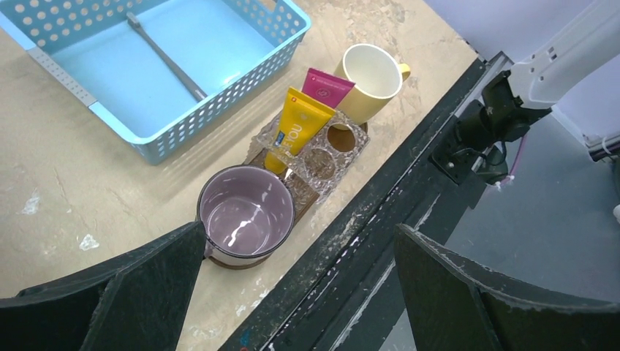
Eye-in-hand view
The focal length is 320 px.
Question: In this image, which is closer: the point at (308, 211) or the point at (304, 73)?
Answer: the point at (308, 211)

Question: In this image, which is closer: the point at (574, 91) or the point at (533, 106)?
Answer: the point at (533, 106)

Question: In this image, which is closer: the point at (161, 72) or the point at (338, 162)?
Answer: the point at (338, 162)

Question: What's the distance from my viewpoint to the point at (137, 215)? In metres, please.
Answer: 0.360 m

